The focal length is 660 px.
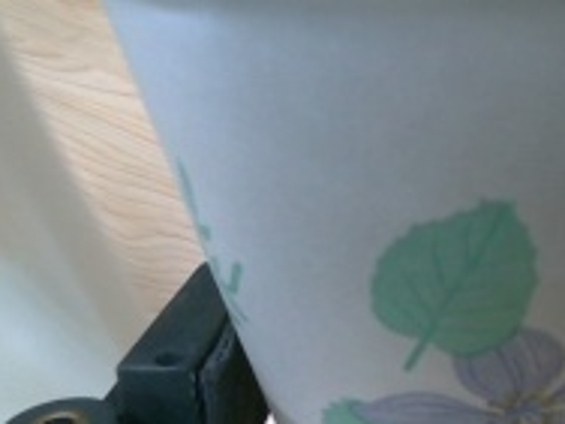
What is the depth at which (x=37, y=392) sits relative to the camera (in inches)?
8.55

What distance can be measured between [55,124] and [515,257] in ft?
1.188

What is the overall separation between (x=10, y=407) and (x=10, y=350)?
0.024 meters

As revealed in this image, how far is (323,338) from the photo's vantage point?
5.7 centimetres

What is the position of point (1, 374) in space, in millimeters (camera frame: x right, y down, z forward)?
(-88, 52, 227)

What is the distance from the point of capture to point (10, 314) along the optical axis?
9.49 inches

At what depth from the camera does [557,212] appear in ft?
0.141

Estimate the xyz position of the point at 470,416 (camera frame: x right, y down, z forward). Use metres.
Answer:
(0.017, 0.019, 0.057)

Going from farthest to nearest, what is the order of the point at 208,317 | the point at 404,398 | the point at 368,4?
1. the point at 208,317
2. the point at 404,398
3. the point at 368,4

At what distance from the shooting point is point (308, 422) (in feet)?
0.224

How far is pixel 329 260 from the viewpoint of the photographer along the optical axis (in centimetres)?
5.1

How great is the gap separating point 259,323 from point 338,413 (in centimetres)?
1.2

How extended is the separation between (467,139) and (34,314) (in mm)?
210

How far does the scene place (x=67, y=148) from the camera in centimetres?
35.8

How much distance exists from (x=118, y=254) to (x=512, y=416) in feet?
0.792

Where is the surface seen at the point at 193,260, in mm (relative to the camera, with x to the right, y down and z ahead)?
(-34, 19, 272)

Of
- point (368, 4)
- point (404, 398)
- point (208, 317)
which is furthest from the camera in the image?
point (208, 317)

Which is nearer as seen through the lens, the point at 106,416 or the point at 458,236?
the point at 458,236

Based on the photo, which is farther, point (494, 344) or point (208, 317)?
point (208, 317)

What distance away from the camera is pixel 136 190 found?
317 millimetres

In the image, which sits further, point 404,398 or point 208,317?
point 208,317

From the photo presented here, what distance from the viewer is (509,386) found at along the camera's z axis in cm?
5.4
